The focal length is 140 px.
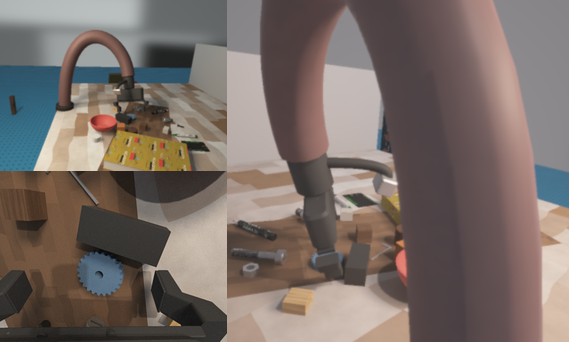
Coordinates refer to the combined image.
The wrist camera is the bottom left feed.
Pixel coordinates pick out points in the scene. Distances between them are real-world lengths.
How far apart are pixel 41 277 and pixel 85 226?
107 mm

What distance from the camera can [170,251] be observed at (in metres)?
0.132

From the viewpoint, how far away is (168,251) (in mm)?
132

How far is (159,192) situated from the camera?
11.9 cm

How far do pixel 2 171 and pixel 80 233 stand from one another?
114mm

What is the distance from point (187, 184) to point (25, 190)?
0.441 feet

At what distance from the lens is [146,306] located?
0.155 metres

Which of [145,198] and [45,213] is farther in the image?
[45,213]

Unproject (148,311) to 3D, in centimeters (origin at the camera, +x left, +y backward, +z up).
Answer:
(-3.9, -15.7, -6.1)

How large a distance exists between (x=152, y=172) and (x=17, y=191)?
0.114 meters

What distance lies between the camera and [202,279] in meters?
0.133

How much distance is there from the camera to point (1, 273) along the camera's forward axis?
0.192 m

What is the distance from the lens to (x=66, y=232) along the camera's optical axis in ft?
0.494

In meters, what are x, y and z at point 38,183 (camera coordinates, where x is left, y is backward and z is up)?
(0.074, -0.141, 0.073)

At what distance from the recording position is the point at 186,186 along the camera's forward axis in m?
0.113
